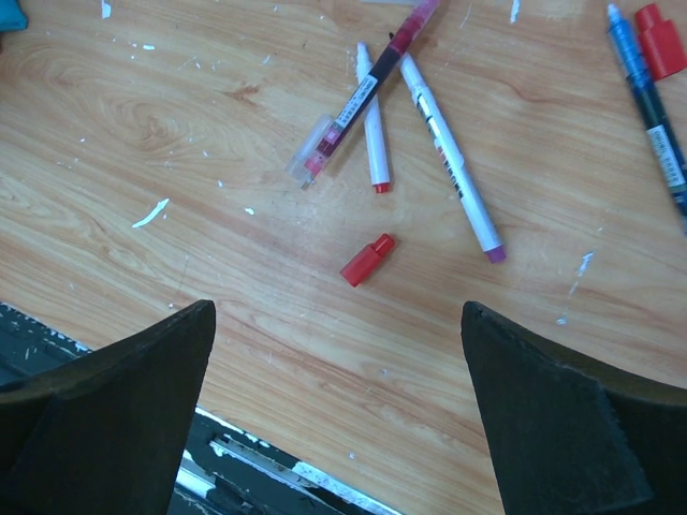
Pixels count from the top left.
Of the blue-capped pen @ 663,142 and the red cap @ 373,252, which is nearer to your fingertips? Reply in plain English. Comparing distances from the fingertips to the blue-capped pen @ 663,142 and to the red cap @ 373,252, the shorter one belongs to the red cap.
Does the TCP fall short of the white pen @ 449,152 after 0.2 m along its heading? no
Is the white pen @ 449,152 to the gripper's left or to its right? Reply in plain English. For alignment with the white pen @ 449,152, the direction of travel is right.
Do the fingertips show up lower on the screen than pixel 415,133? Yes.
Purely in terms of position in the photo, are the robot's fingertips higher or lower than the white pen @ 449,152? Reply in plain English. In the photo, the robot's fingertips appear lower than the white pen @ 449,152.
